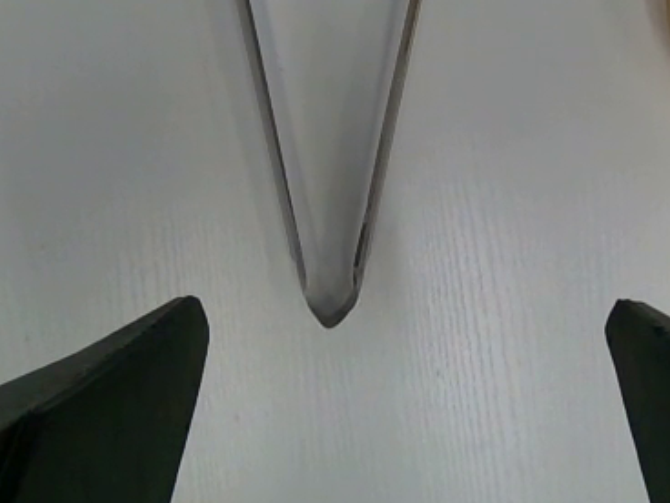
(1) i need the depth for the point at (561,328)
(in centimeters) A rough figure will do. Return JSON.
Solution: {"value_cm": 32}
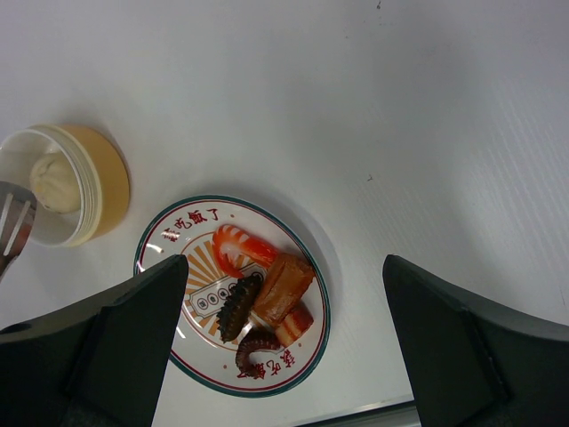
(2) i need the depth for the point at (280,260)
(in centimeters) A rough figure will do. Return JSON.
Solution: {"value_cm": 28}
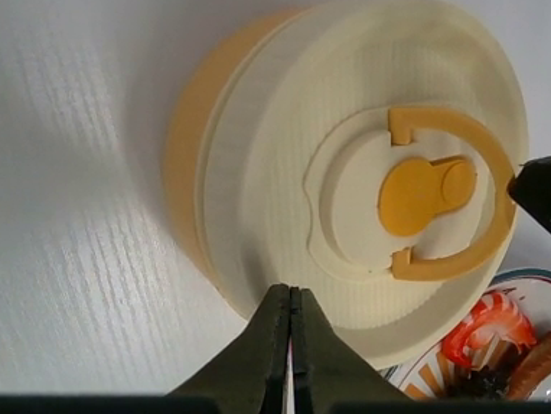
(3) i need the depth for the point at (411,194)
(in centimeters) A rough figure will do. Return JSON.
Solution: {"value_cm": 17}
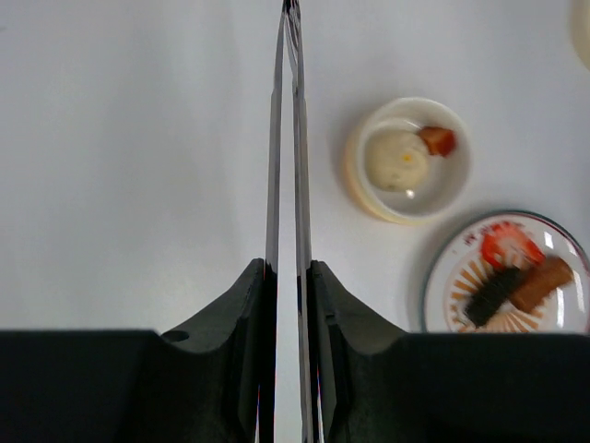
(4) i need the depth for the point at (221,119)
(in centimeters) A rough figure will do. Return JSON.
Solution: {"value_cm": 35}
